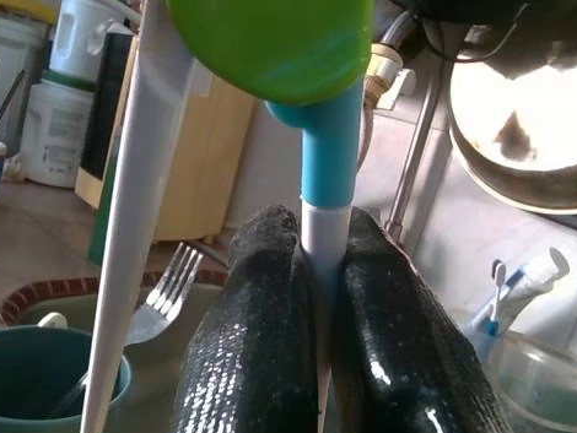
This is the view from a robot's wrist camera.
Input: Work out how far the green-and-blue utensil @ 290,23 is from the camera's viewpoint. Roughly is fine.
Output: 6cm.
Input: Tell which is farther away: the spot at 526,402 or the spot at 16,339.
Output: The spot at 526,402.
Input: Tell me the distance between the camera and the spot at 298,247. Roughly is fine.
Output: 8cm.
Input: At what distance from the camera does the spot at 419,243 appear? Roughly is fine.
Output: 64cm.
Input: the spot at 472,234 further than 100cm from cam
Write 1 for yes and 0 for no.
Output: 0
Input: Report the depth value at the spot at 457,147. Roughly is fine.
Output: 58cm.
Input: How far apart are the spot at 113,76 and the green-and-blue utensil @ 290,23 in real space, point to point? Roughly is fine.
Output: 76cm.
